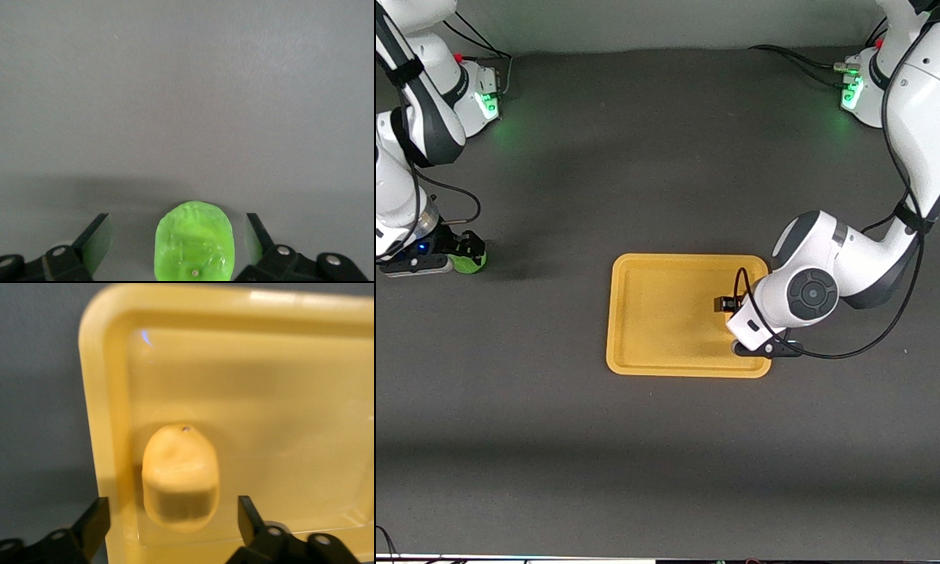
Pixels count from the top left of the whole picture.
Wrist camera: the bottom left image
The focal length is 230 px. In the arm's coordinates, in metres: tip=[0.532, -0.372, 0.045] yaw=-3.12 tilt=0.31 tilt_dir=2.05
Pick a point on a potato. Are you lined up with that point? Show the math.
Potato: pixel (181, 477)
Going straight down, the gripper lands at: (173, 504)
Offset right in the image ≈ 0.006 m
Offset up in the image ≈ 0.023 m
Image right, in the arm's axes = (cos(yaw), sin(yaw)) = (cos(-3.12), sin(-3.12)) = (-1.000, -0.022)
Image up, in the arm's axes = (-sin(yaw), cos(yaw)) = (0.022, -1.000)
Move = offset right × image right + offset up × image up = 0.006 × (-1.000, -0.022) + 0.023 × (0.022, -1.000) = (-0.005, -0.023) m
New position = tip + move = (0.532, -0.372) + (-0.005, -0.023) = (0.527, -0.395) m
Length of the move = √((-0.005)² + (-0.023)²) = 0.024 m
Lined up (within 0.02 m)? 0.024 ≥ 0.02, so no
